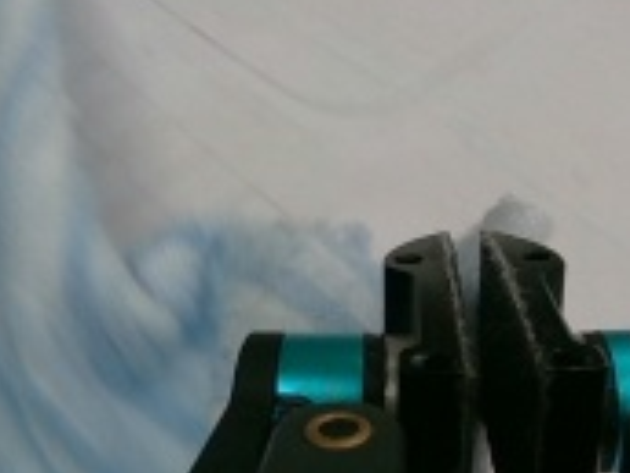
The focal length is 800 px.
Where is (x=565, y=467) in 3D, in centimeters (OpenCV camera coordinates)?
(2.5, 2.3, 7.5)

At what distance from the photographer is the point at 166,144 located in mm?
245

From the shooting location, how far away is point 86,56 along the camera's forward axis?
27.3 centimetres

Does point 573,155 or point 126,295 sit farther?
point 573,155

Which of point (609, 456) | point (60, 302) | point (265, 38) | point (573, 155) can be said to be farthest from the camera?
point (265, 38)

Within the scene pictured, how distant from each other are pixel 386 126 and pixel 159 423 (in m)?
0.116

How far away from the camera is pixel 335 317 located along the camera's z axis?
202 mm

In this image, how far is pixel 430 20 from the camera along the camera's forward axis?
0.920ft

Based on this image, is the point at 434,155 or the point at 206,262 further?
the point at 434,155

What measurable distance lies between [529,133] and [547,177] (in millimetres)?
19

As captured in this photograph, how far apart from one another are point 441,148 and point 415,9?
6.9 centimetres

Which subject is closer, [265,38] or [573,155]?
[573,155]

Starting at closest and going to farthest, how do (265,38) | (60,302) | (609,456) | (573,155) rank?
(609,456)
(60,302)
(573,155)
(265,38)

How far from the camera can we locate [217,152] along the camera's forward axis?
243 mm

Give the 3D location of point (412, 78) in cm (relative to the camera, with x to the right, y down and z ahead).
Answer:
(3.2, -5.1, 26.1)

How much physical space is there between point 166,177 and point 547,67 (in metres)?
0.129

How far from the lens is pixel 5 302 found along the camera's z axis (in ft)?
0.620

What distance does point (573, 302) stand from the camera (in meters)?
0.204

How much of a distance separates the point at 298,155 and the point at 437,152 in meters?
0.042

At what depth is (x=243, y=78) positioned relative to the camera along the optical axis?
26.3 centimetres

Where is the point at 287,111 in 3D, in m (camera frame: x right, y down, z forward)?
(-0.008, -0.039, 0.253)

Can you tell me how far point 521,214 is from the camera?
0.224m

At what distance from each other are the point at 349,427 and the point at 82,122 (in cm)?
20.2
